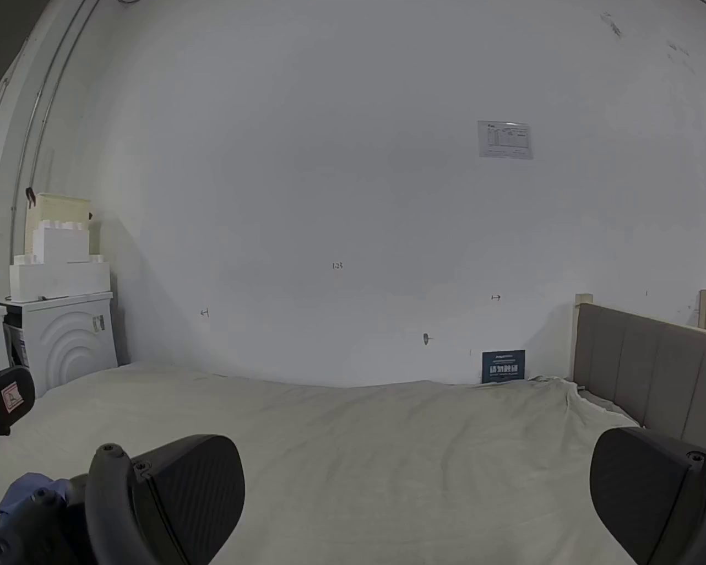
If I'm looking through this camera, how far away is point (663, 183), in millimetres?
883 millimetres
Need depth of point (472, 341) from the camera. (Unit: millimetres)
1116 millimetres
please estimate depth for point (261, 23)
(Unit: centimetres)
125.6 centimetres
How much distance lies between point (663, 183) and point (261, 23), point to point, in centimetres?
216.9 centimetres
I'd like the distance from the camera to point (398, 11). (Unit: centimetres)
111.0 centimetres
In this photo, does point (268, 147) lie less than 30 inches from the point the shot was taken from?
No
